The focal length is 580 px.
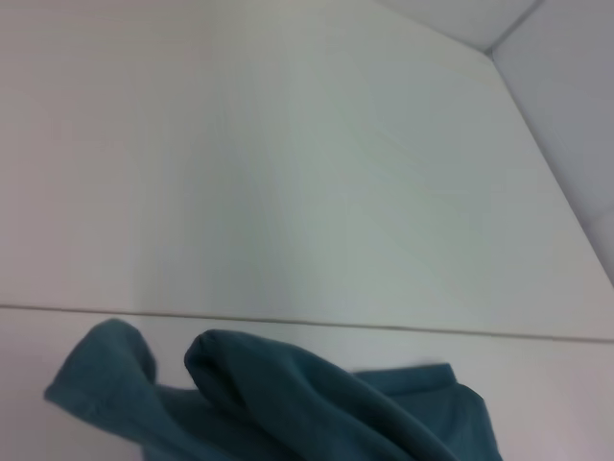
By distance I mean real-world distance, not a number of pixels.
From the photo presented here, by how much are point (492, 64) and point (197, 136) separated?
27.65 inches

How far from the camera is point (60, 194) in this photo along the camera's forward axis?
1.406 feet

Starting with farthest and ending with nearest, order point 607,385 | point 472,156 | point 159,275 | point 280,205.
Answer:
point 472,156 → point 607,385 → point 280,205 → point 159,275

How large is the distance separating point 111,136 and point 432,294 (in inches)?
13.57

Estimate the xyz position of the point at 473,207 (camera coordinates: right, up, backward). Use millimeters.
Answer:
(220, 34, -747)

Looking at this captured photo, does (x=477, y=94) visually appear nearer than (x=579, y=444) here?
No

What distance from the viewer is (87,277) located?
40.5 centimetres

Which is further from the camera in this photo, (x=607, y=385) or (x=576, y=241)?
(x=576, y=241)

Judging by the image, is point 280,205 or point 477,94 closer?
point 280,205

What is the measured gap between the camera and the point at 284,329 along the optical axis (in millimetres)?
473

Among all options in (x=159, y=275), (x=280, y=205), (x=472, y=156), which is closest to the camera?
(x=159, y=275)

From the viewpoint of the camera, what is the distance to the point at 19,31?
492mm

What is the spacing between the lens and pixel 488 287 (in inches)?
26.31

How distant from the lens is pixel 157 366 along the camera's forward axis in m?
0.40

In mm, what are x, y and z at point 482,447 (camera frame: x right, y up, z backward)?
(152, -178, -494)

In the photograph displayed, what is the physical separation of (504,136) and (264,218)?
1.765 ft

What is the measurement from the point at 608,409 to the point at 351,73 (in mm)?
504

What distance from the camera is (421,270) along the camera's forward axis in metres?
0.62

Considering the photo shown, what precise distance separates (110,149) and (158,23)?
19.0cm

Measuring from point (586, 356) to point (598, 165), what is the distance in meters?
0.33

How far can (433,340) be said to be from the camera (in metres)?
0.56

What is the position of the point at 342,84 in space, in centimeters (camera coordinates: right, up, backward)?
(5.3, 18.9, -73.5)

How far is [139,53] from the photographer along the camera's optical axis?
559mm
